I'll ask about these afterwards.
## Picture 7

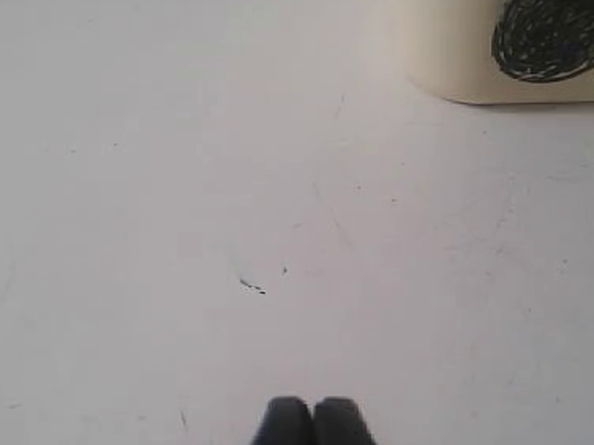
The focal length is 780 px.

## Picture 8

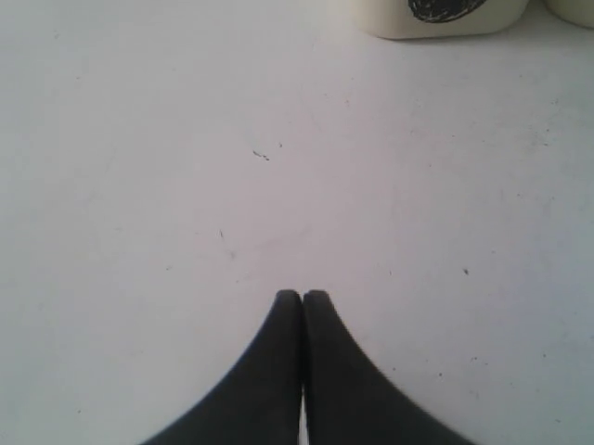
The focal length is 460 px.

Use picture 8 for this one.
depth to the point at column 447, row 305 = 23.1 cm
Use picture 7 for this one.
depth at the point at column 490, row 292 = 31.4 cm
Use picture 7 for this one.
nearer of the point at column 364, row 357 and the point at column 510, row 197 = the point at column 364, row 357
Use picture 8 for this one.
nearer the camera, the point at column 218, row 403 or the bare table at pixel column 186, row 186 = the point at column 218, row 403
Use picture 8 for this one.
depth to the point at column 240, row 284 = 24.0 cm
